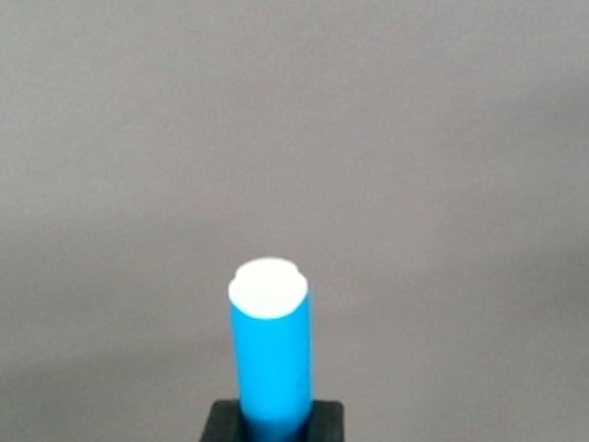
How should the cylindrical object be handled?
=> It should be gripped firmly but gently around its sides so that it does not slip or roll away.
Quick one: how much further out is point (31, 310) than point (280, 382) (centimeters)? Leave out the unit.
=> 17.2
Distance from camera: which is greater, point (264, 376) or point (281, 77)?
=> point (281, 77)
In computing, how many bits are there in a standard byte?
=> Eight bits
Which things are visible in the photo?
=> A blue cylindrical object with a white end and two dark gripper fingertips are visible against a plain grey surface.
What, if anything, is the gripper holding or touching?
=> A blue cylinder with a white end
